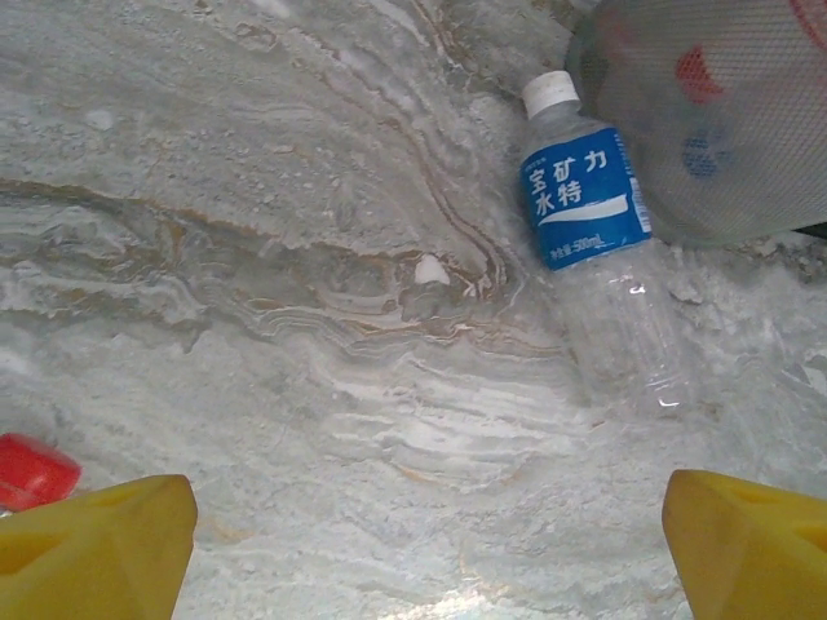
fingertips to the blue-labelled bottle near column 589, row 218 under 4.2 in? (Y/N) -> N.
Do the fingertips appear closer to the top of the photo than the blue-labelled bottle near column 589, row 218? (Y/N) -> N.
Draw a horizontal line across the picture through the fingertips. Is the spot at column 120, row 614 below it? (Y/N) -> Y.
